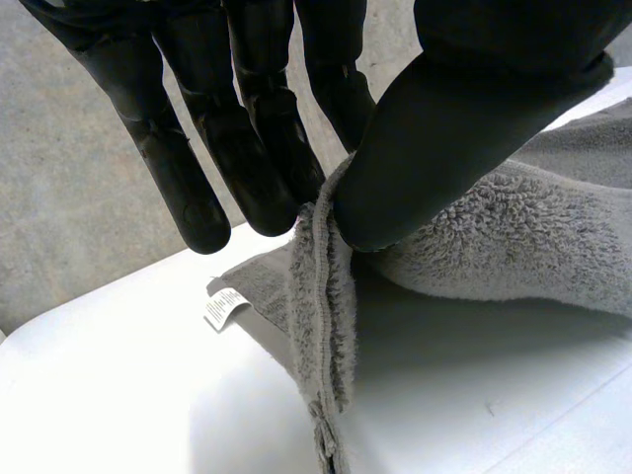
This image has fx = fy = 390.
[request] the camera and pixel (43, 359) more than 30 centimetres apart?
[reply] Yes
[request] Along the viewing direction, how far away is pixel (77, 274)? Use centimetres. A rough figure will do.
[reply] 59 centimetres
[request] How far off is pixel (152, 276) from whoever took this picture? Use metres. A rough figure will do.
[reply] 0.57 metres
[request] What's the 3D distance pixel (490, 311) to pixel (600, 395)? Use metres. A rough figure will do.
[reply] 0.08 metres
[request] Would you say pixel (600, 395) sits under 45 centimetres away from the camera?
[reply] Yes
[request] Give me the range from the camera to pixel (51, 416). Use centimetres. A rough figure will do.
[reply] 34 centimetres
